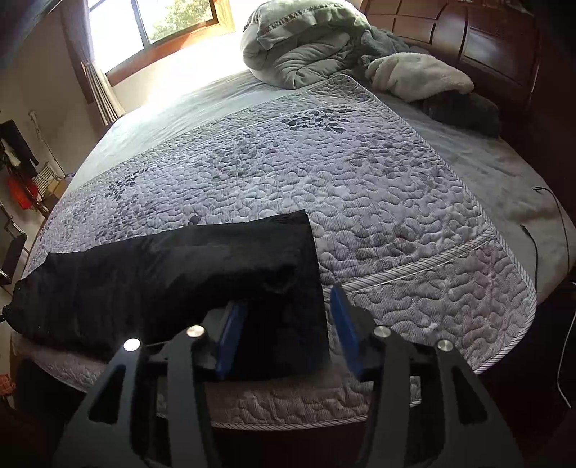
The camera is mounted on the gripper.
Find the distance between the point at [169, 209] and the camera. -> approximately 0.378 m
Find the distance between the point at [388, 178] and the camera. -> approximately 0.335 m
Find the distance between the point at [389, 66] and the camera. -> approximately 0.472 m
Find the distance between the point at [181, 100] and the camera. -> approximately 0.997 m
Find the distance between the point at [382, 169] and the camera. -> approximately 0.348 m
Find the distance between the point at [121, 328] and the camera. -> approximately 0.235 m
